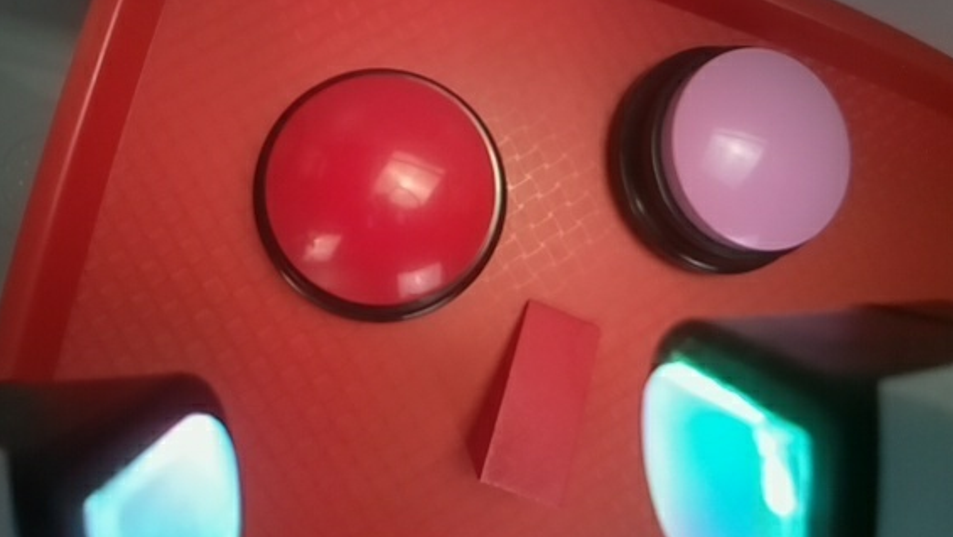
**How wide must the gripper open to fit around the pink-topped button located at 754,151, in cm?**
8.2

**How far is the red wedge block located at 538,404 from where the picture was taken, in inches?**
7.4

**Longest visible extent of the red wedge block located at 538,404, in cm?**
6.2

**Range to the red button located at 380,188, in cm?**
16.6

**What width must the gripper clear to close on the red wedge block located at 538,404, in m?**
0.033

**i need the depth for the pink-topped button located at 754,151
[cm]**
18.5

